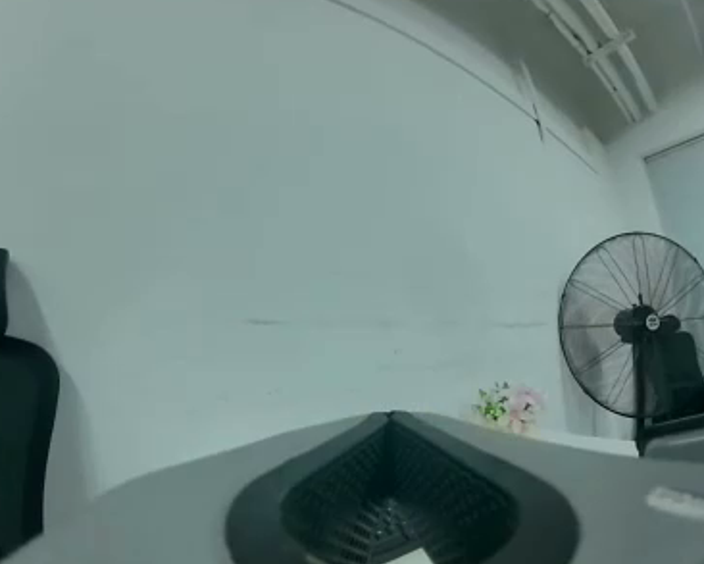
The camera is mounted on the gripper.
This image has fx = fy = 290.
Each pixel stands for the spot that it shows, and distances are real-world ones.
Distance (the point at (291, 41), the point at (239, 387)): 89 cm
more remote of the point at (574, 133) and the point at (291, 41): the point at (574, 133)
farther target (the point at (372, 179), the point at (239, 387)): the point at (372, 179)
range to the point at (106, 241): 44 cm
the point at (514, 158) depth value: 105 cm
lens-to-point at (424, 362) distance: 68 cm
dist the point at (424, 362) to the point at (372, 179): 47 cm
